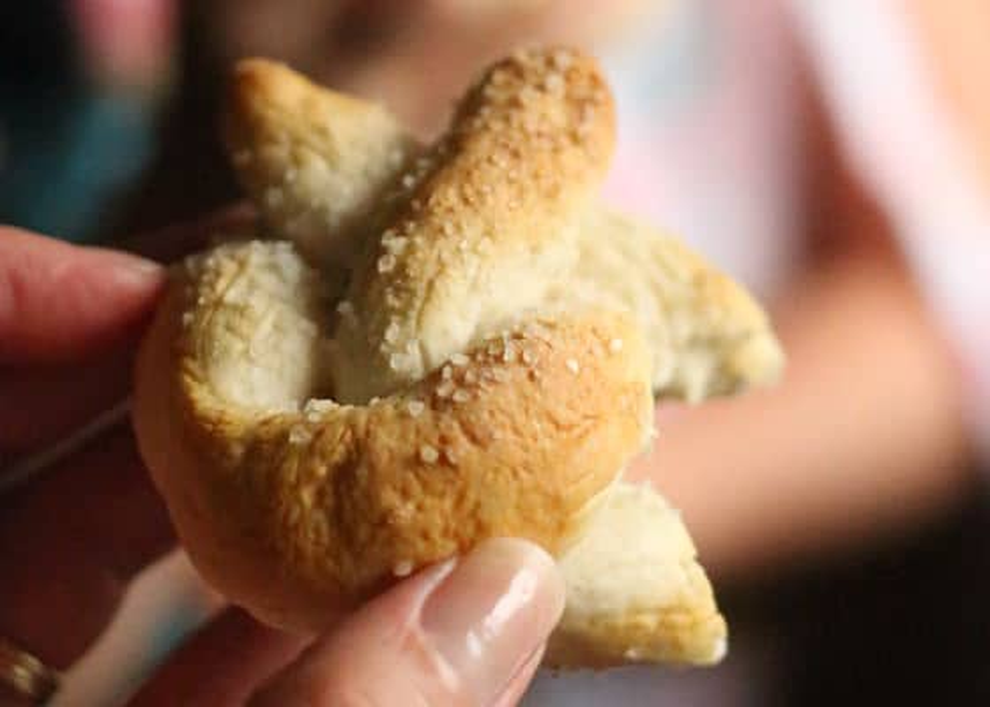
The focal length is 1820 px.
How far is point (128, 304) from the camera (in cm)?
22.3
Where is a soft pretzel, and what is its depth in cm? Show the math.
Position in the image: (437, 363)
Edges: (198, 257), (723, 623)
Apparent size = sqrt((723 - 198)**2 + (623 - 257)**2) = 640 px
Physical size ~ 6.8 cm
Depth = focal length * physical size / apparent size = 1820 * 6.8 / 640 = 19.3 cm
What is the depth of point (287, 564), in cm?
17.9
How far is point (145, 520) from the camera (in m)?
0.26
